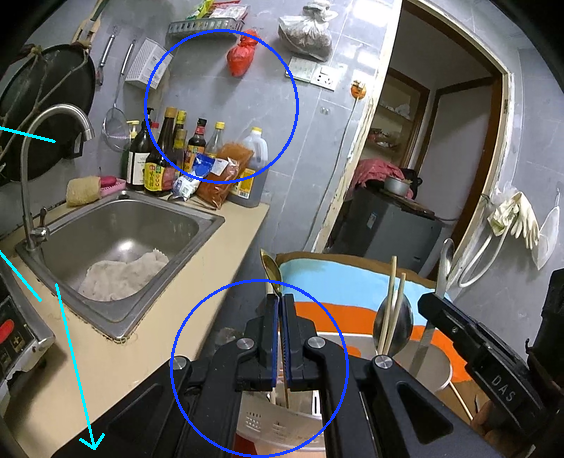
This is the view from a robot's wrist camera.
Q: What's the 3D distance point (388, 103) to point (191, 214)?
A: 2079mm
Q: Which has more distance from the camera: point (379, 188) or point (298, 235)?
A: point (379, 188)
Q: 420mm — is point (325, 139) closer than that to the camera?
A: no
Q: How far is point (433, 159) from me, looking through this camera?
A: 1354mm
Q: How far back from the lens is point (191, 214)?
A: 524mm
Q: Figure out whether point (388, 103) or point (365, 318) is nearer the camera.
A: point (365, 318)
